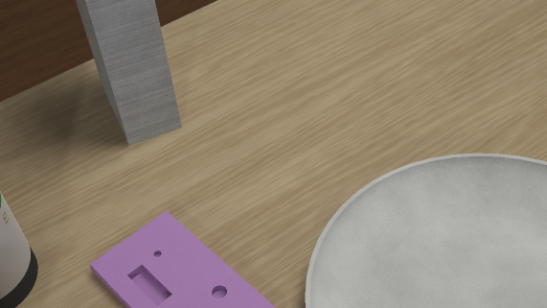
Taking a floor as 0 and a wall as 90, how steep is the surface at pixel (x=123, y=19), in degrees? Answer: 90
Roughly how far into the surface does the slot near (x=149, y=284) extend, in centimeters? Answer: 0.6
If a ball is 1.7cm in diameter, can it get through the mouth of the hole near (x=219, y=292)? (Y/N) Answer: N
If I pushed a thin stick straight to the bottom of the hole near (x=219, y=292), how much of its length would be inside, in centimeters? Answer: 0.5
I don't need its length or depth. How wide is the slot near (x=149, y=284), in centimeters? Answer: 1.2
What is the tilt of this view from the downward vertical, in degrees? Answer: 45
